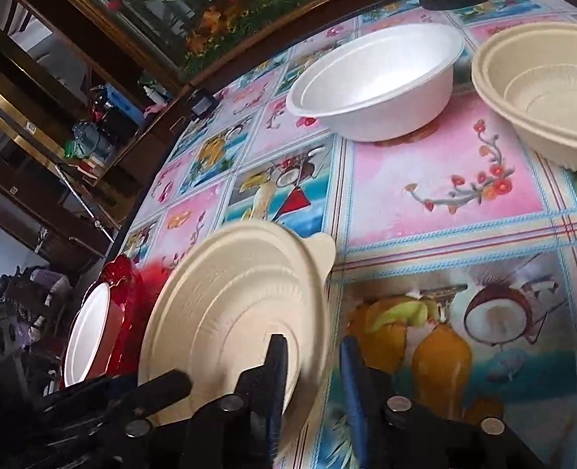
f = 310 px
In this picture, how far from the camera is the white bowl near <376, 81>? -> around 26.5 centimeters
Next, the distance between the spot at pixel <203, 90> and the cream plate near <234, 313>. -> around 56.1 centimeters
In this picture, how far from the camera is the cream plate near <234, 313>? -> around 19.5 centimeters
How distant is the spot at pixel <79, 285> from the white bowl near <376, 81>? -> around 435.9 centimeters
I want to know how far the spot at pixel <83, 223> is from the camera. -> around 320.3 centimeters
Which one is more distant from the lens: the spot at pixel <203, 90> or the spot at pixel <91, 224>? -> the spot at pixel <91, 224>
